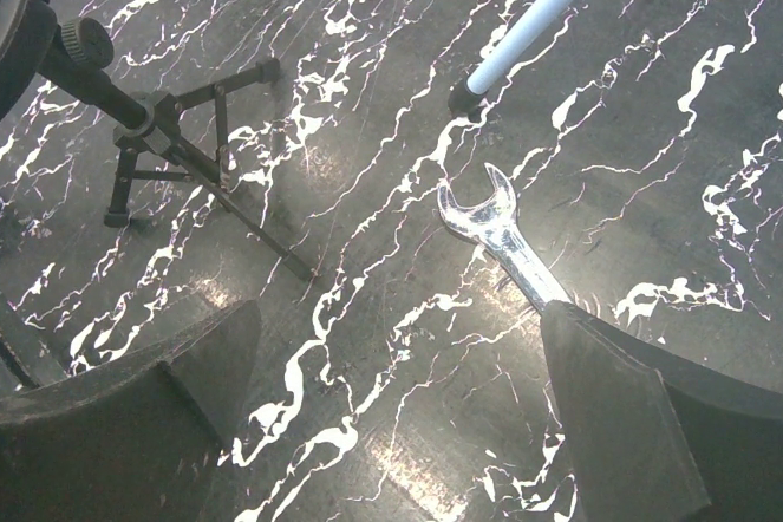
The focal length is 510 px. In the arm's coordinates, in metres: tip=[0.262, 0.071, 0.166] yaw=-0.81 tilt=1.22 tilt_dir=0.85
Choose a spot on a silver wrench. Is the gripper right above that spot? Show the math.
Silver wrench: pixel (483, 223)
Going straight down, the gripper lands at: (462, 363)
Gap right in the image ≈ 0.017 m
Gap up in the image ≈ 0.080 m
Image right, in the arm's axes = (cos(yaw), sin(yaw)) = (cos(-0.81), sin(-0.81)) = (0.689, -0.724)
Image up, in the arm's axes = (-sin(yaw), cos(yaw)) = (0.724, 0.689)
Move = gap right * image right + gap up * image up = 0.017 * (0.689, -0.724) + 0.080 * (0.724, 0.689) = (0.070, 0.043) m
Target = tip + move = (0.262, 0.071) + (0.070, 0.043) = (0.332, 0.114) m
Length of the move = sqrt(0.070^2 + 0.043^2) = 0.082 m
Lined up (within 0.02 m)? 0.082 >= 0.02, so no
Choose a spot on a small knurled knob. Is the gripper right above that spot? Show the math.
Small knurled knob: pixel (86, 43)
Going straight down, the gripper lands at: (462, 363)
Gap right in the image ≈ -0.140 m
Gap up in the image ≈ 0.125 m
Image right, in the arm's axes = (cos(yaw), sin(yaw)) = (cos(-0.81), sin(-0.81)) = (0.689, -0.724)
Image up, in the arm's axes = (-sin(yaw), cos(yaw)) = (0.724, 0.689)
Move = gap right * image right + gap up * image up = -0.140 * (0.689, -0.724) + 0.125 * (0.724, 0.689) = (-0.006, 0.187) m
Target = tip + move = (0.262, 0.071) + (-0.006, 0.187) = (0.256, 0.258) m
Length of the move = sqrt((-0.006)^2 + 0.187^2) = 0.187 m
Lined up (within 0.02 m)? 0.187 >= 0.02, so no
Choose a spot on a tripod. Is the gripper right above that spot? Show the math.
Tripod: pixel (145, 113)
Going straight down, the gripper lands at: (462, 363)
Gap right in the image ≈ -0.160 m
Gap up in the image ≈ 0.132 m
Image right, in the arm's axes = (cos(yaw), sin(yaw)) = (cos(-0.81), sin(-0.81)) = (0.689, -0.724)
Image up, in the arm's axes = (-sin(yaw), cos(yaw)) = (0.724, 0.689)
Move = gap right * image right + gap up * image up = -0.160 * (0.689, -0.724) + 0.132 * (0.724, 0.689) = (-0.015, 0.207) m
Target = tip + move = (0.262, 0.071) + (-0.015, 0.207) = (0.247, 0.278) m
Length of the move = sqrt((-0.015)^2 + 0.207^2) = 0.208 m
Lined up (within 0.02 m)? 0.208 >= 0.02, so no
